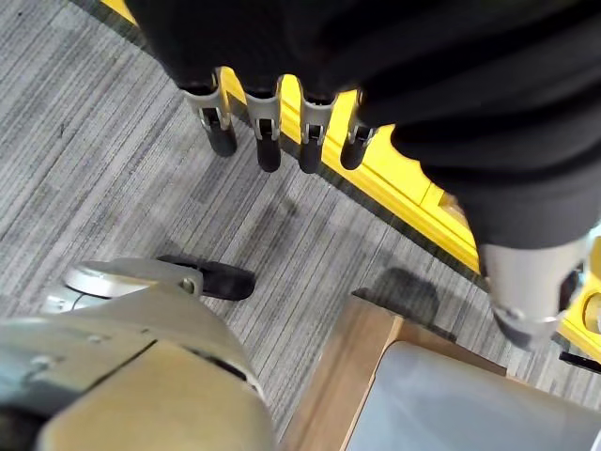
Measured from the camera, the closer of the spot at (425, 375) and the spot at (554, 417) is the spot at (554, 417).
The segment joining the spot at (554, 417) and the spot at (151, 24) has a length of 39.0 centimeters.
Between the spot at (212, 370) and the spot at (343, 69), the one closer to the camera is the spot at (343, 69).
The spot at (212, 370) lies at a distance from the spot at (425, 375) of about 37.5 centimeters.
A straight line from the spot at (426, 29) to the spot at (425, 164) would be 4.5 centimeters long.
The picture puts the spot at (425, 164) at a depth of 10.0 centimeters.
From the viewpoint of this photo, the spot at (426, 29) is 6.1 centimeters away.
